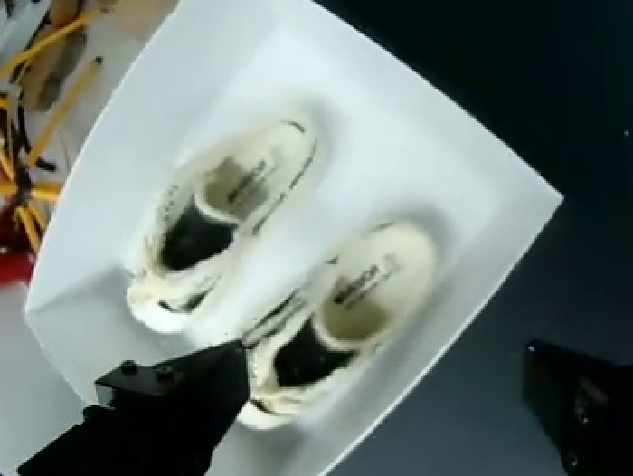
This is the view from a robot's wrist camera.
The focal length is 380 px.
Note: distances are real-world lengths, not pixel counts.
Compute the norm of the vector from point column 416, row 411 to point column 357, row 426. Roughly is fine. Around 13 cm.
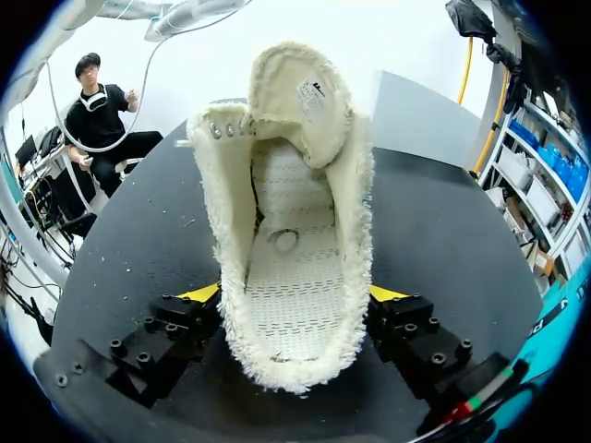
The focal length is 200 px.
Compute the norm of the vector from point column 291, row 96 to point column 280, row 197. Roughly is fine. Around 8 cm.
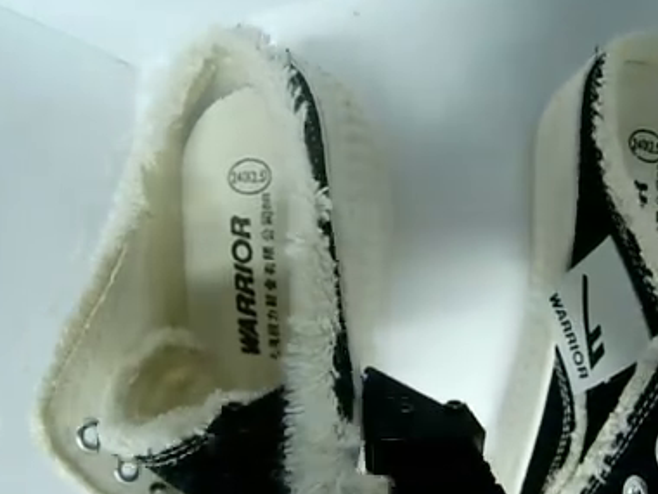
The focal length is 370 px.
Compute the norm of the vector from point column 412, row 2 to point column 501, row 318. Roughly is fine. Around 14 cm.
